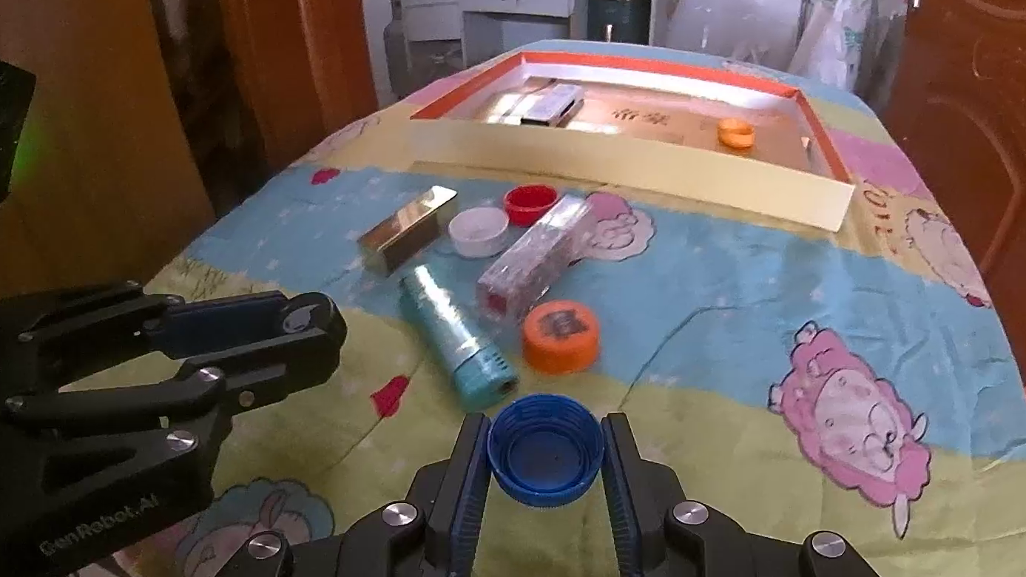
The real-world width of the orange cap @ <559, 333> is close to 2.8 cm.
The image puts the cartoon-print cloth at a depth of 16.4 cm.
The vector from the cartoon-print cloth @ <810, 377> to the orange cap @ <559, 333> has a length of 10.5 cm.
